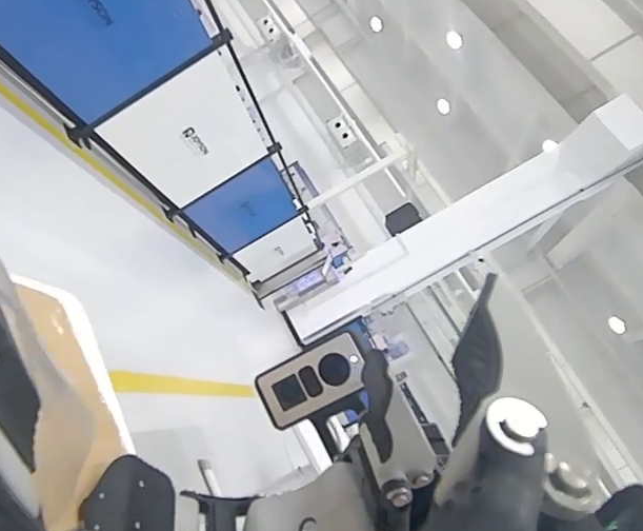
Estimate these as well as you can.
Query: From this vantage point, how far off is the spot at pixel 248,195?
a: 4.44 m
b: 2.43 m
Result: a
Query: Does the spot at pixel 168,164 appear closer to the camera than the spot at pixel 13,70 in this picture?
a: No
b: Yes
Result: a
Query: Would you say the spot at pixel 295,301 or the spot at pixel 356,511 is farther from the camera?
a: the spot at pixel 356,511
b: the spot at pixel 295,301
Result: b
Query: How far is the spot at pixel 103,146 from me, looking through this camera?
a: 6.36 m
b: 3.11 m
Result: b
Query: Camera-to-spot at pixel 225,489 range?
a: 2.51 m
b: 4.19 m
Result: a
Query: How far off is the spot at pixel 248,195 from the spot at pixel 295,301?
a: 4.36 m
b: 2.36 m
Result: b
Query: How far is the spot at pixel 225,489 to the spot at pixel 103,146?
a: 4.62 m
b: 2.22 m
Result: b
